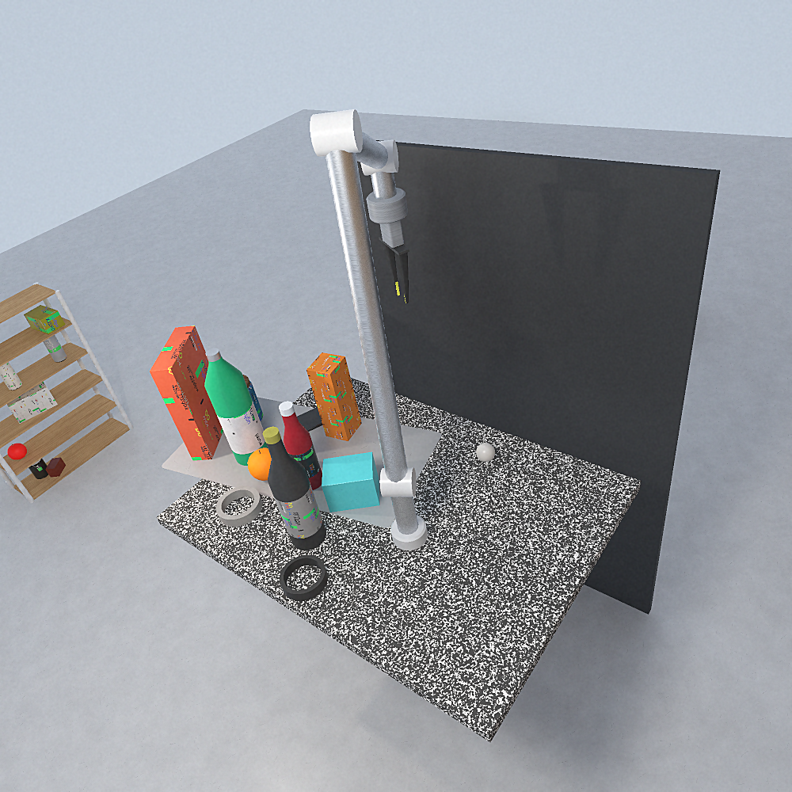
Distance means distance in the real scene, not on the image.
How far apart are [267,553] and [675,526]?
1438 millimetres

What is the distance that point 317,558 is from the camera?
1.31 meters

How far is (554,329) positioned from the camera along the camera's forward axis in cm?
151.9

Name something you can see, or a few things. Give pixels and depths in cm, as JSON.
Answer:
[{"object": "box", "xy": [350, 482], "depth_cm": 137.6}, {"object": "bottle", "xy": [300, 444], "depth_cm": 140.7}]

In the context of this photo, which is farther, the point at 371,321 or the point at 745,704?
the point at 745,704

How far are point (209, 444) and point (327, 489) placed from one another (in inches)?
15.90

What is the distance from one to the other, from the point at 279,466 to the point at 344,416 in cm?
35.9

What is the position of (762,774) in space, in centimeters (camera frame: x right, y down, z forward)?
(88.2, 91.3, 156.8)

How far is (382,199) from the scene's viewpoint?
1.21 metres

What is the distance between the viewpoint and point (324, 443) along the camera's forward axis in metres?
1.61

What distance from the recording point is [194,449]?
5.287 feet

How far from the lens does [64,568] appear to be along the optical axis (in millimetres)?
2428

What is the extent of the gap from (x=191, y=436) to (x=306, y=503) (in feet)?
1.48

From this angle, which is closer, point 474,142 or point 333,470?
point 333,470

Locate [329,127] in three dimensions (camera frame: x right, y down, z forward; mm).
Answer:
(-91, -365, 883)

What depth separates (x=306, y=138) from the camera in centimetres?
620.1

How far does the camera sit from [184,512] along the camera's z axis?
1501mm

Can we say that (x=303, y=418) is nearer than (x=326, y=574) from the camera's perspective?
No
